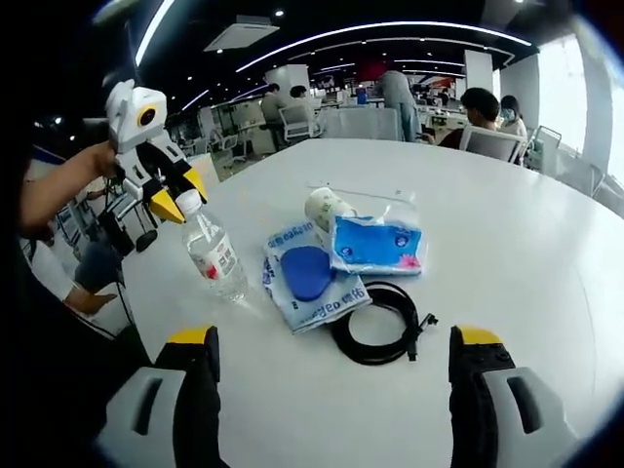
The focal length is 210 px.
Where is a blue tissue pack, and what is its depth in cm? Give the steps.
Pixel: (369, 246)
Endpoints: (377, 273), (378, 221)
Size in pixels = √((378 - 377)² + (273 - 221)²) = 52 px
True size ≈ 7.9 cm
Depth = focal length · true size / size in pixels = 210 · 7.9 / 52 = 31.9 cm
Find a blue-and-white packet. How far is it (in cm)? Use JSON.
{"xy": [345, 294], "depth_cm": 27.1}
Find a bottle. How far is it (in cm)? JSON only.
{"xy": [207, 241], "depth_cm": 22.4}
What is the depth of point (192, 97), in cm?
427.2
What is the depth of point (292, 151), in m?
1.031
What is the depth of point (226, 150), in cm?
432.3
